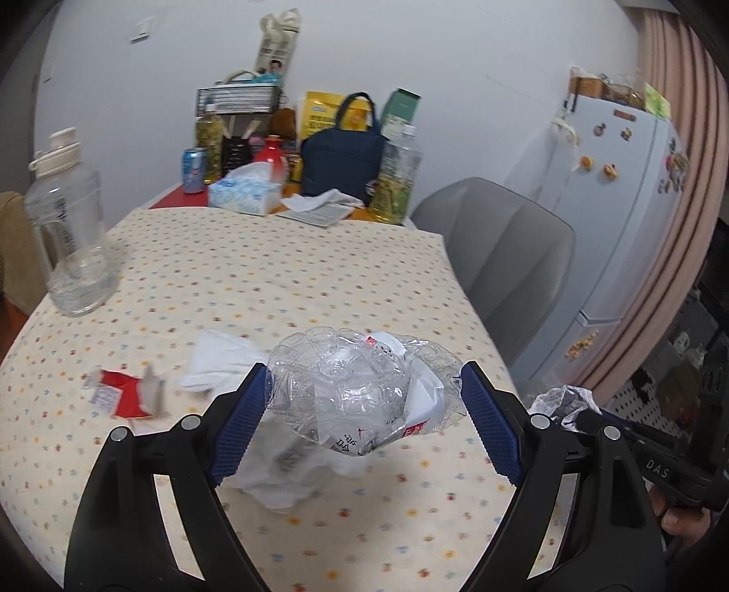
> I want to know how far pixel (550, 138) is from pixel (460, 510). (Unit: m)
Roughly 1.333 meters.
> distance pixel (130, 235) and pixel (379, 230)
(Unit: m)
Roughly 0.503 meters.
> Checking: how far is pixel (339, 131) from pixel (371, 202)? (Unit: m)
Roughly 0.198 meters.
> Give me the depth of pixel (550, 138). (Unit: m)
Roughly 0.886 meters.
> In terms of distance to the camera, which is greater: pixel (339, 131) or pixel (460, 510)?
Pixel (339, 131).
